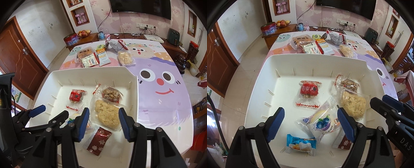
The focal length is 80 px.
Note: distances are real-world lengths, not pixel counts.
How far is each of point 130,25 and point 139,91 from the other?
1.466m

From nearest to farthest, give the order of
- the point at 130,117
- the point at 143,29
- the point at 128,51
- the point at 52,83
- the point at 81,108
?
the point at 130,117, the point at 81,108, the point at 52,83, the point at 128,51, the point at 143,29

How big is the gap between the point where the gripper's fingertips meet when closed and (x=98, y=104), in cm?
8.3

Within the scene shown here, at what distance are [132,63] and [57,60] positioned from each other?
7.811 ft

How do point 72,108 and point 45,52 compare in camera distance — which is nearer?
point 72,108

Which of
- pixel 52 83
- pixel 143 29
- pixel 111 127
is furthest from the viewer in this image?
pixel 143 29

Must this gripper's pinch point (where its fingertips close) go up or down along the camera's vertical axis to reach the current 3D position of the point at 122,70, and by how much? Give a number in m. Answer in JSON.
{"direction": "up", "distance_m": 0.086}

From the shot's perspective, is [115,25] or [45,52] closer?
[115,25]

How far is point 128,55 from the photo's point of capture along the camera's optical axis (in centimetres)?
31.2

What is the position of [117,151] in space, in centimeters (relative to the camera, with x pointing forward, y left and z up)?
(16.0, -3.7, -16.8)

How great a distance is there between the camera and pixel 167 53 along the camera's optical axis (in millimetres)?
318

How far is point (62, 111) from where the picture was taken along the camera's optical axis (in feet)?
0.857

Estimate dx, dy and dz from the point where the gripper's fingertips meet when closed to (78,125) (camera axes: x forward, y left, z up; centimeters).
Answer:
(-5.3, 2.8, -0.3)

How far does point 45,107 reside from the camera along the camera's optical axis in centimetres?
17.2

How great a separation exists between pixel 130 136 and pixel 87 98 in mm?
222

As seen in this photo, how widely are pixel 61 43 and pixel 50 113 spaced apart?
8.832ft

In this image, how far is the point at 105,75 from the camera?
23.4 centimetres

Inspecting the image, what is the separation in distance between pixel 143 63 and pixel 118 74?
0.174 meters

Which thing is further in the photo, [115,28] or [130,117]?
[115,28]

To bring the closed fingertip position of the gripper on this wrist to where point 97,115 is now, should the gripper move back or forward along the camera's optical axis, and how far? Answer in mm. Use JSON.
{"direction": "forward", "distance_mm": 85}

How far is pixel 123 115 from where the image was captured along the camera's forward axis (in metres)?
0.095

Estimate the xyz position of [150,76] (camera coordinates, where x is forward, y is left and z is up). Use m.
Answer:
(0.265, -0.179, 0.048)

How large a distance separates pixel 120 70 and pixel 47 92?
27.9 cm

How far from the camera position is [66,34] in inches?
84.54

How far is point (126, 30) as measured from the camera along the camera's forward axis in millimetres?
1161

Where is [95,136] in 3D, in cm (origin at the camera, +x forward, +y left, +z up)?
(18.1, 2.3, -12.5)

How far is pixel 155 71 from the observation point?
0.889ft
